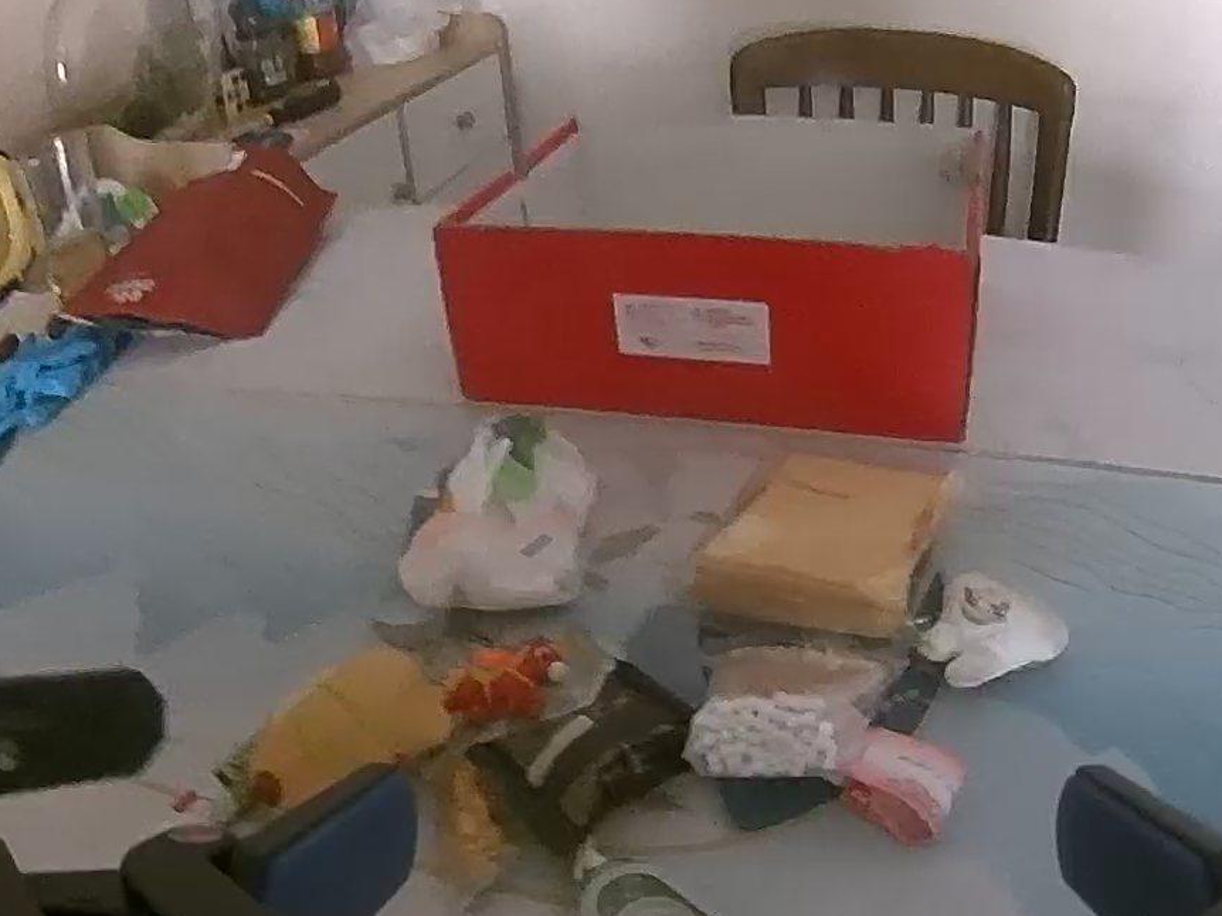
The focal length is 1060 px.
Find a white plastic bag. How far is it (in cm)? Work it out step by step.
Location: (503, 525)
Endpoints: (435, 506), (585, 532)
Span in pixels = √((585 - 435)² + (532 - 506)²) = 152 px
Physical span ≈ 6.4 cm
Distance = focal length × physical span / span in pixels = 1060 × 6.4 / 152 = 44.6 cm
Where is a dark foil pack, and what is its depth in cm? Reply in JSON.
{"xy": [603, 753], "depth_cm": 33.8}
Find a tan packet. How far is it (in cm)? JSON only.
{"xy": [822, 546], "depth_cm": 42.6}
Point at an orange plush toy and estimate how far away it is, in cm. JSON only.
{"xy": [355, 718], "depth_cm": 33.4}
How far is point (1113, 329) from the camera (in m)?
0.625
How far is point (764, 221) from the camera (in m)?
0.690
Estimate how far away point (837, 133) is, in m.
0.642
